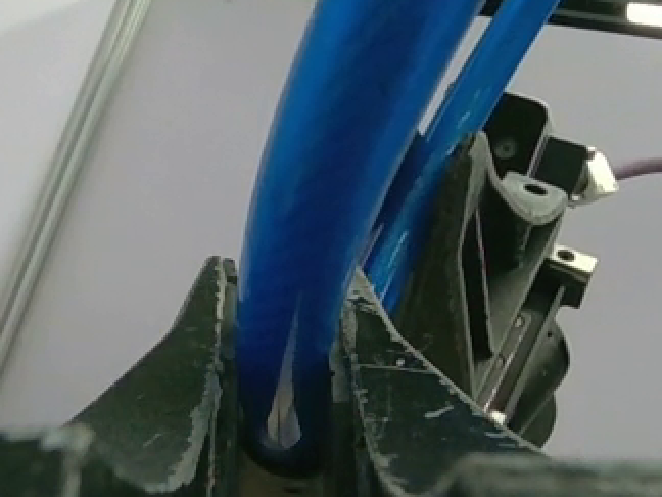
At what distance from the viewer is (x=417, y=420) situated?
0.085 meters

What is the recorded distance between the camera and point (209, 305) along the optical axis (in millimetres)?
117

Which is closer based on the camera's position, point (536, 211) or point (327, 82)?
point (327, 82)

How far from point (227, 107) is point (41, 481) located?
1090 mm

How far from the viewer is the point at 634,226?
94.5 cm

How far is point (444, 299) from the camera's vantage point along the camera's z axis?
8.71 inches

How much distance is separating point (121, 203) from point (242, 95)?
206mm

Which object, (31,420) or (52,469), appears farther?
(31,420)

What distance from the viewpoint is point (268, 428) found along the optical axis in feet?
0.367

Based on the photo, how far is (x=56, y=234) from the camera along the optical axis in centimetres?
113.1

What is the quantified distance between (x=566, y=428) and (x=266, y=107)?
0.503m

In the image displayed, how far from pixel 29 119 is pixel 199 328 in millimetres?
1043

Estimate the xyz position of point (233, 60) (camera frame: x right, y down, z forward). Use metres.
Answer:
(-0.127, -0.242, 1.116)

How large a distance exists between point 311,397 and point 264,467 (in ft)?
0.044

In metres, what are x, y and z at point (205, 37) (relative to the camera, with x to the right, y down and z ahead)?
(-0.167, -0.277, 1.136)

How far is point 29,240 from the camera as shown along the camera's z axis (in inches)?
44.09

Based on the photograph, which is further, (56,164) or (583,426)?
(56,164)

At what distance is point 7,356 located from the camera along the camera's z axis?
1109 mm

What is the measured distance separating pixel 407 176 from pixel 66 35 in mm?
996

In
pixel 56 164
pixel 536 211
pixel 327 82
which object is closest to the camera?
pixel 327 82

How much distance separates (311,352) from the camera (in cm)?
10.4

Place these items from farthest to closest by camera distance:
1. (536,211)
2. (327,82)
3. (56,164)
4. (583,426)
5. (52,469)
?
(56,164), (583,426), (536,211), (327,82), (52,469)

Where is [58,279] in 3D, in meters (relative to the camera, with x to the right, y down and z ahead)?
(-0.349, 0.038, 1.115)
